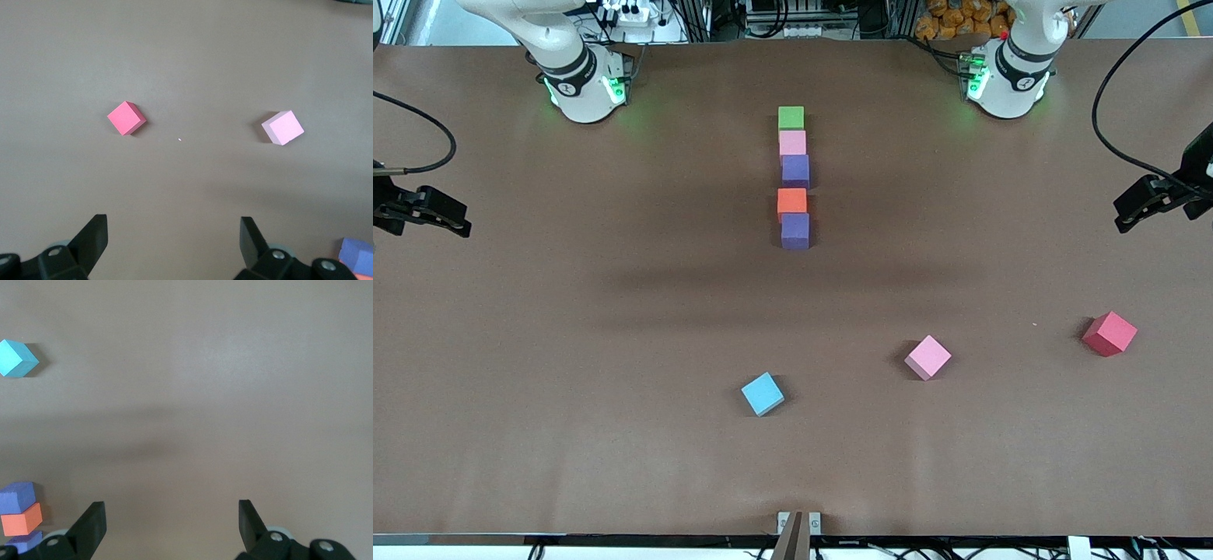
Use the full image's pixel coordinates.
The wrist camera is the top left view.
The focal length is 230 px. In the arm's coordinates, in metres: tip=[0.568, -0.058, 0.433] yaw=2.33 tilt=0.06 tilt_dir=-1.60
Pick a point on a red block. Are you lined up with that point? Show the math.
Red block: pixel (127, 118)
Going straight down, the gripper lands at: (191, 157)
Error right in the picture ≈ -0.150 m
Error up in the picture ≈ 0.105 m
Picture right, in the arm's axes = (cos(yaw), sin(yaw)) = (cos(2.33), sin(2.33)) = (-0.688, 0.725)
Picture up, in the arm's axes = (-sin(yaw), cos(yaw)) = (-0.725, -0.688)
Move = error right * picture right + error up * picture up = -0.150 * (-0.688, 0.725) + 0.105 * (-0.725, -0.688) = (0.027, -0.181) m
New position = tip + move = (0.568, -0.058) + (0.027, -0.181) = (0.595, -0.239) m
Distance to move = sqrt(0.027^2 + (-0.181)^2) = 0.183 m
Lined up (within 0.02 m)? 0.183 >= 0.02, so no
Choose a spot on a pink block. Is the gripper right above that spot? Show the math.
Pink block: pixel (282, 127)
Going straight down, the gripper lands at: (191, 157)
Error right in the picture ≈ 0.214 m
Error up in the picture ≈ 0.074 m
Picture right, in the arm's axes = (cos(yaw), sin(yaw)) = (cos(2.33), sin(2.33)) = (-0.688, 0.725)
Picture up, in the arm's axes = (-sin(yaw), cos(yaw)) = (-0.725, -0.688)
Move = error right * picture right + error up * picture up = 0.214 * (-0.688, 0.725) + 0.074 * (-0.725, -0.688) = (-0.201, 0.104) m
New position = tip + move = (0.568, -0.058) + (-0.201, 0.104) = (0.367, 0.046) m
Distance to move = sqrt((-0.201)^2 + 0.104^2) = 0.226 m
Lined up (within 0.02 m)? 0.226 >= 0.02, so no
